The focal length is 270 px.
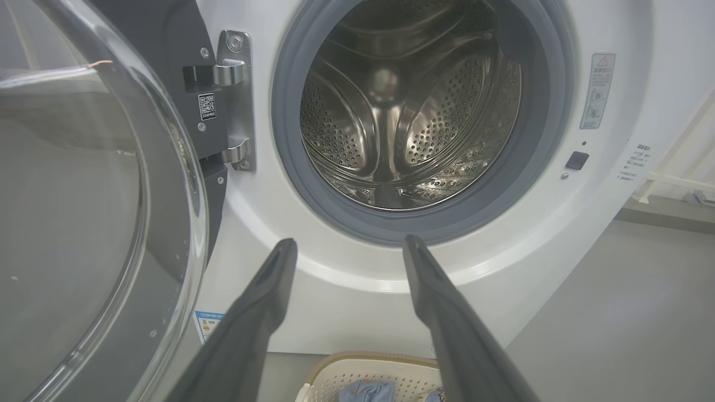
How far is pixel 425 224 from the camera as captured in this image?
0.40 meters

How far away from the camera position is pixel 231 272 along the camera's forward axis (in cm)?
39.3

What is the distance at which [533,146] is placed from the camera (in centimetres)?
32.8

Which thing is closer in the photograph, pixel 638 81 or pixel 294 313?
pixel 638 81

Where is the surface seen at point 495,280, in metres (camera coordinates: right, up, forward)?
(0.216, -0.132, 0.417)

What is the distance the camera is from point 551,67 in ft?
0.90

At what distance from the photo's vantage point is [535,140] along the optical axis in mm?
325

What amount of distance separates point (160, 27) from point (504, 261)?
468 mm

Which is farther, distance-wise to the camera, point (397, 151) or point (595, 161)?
point (397, 151)

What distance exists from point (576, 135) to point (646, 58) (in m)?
0.10

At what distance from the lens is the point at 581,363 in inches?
23.67

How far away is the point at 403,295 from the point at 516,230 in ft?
0.64

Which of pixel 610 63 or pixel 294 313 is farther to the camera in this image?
pixel 294 313

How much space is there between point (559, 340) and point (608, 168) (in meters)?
0.54

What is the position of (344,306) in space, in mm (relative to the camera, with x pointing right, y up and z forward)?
(-16, -182, 443)

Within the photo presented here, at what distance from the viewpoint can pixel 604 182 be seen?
0.33m

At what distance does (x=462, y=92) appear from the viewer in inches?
24.15
